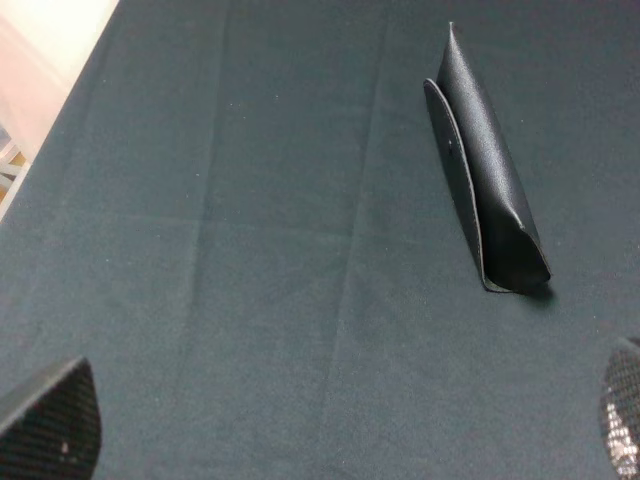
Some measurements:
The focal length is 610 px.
**Question:** Quick one: the point at (151, 64) nearer the lens than the case at (490, 180)? True or false?
**Answer:** false

**Question:** Depth to the point at (183, 398), please. Report lengths in inches.
**Answer:** 14.2 inches

**Question:** Would the point at (19, 365) be more than 35 inches from the camera in this shot? True or false?
**Answer:** false

